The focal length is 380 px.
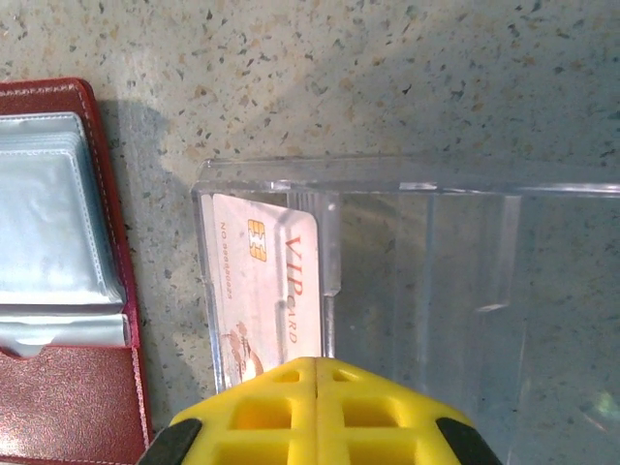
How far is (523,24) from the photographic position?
108 mm

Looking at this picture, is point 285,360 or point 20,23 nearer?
point 285,360

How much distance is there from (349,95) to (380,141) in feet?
0.058

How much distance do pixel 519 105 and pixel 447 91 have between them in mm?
22

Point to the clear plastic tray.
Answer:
[436, 242]

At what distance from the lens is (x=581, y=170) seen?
11.6cm

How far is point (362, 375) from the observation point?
3.09 inches

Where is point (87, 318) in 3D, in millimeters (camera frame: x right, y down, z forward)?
(-87, 32, 146)

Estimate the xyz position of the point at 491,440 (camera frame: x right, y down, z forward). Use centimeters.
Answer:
(6.9, 7.8, 14.4)

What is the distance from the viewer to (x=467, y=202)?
123 mm

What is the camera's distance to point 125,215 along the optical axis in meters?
0.141

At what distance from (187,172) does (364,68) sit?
0.227 feet

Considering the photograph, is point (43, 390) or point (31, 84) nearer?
point (31, 84)

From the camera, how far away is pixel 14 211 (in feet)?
0.432

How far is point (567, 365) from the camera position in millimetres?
133

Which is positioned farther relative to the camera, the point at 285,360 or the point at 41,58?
the point at 41,58

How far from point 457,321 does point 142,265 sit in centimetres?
11.9

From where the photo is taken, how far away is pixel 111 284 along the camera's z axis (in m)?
0.139
